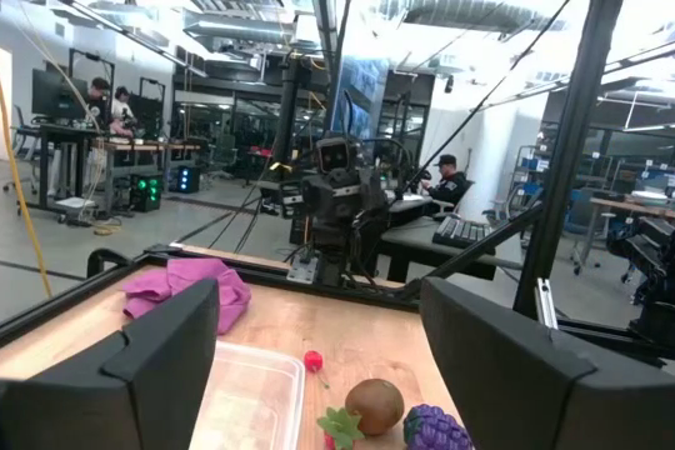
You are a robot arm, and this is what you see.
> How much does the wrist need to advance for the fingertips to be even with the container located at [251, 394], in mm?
256
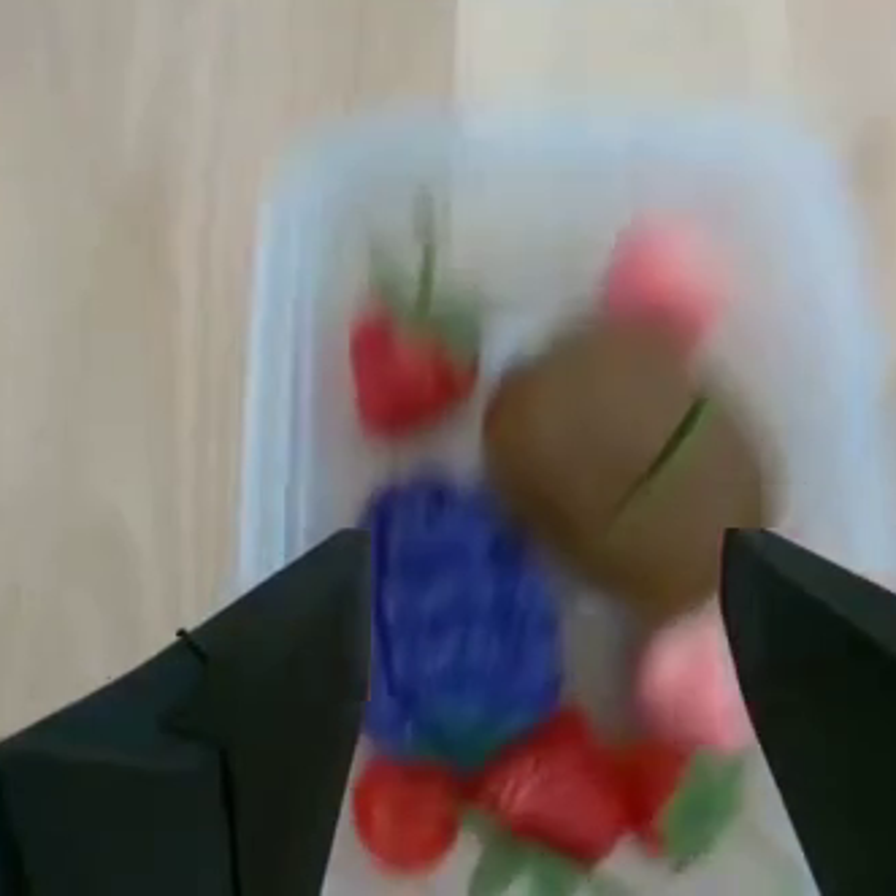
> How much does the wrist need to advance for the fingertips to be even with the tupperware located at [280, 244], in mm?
137
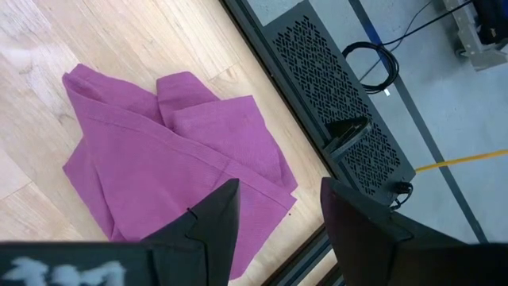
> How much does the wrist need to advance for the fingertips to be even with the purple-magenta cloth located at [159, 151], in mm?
120
